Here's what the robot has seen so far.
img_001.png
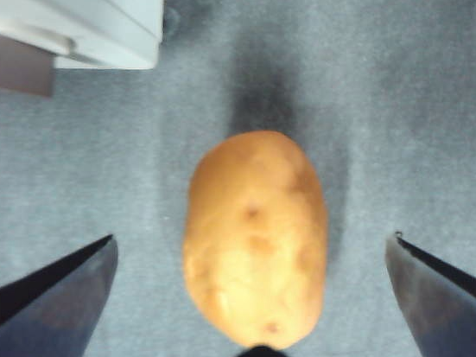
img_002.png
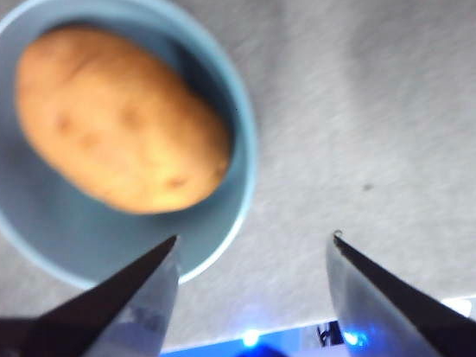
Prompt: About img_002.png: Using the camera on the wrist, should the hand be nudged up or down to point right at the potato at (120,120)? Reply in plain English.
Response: Up, in the camera frame.

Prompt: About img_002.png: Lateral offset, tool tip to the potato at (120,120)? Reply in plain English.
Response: About 50 mm left, I think.

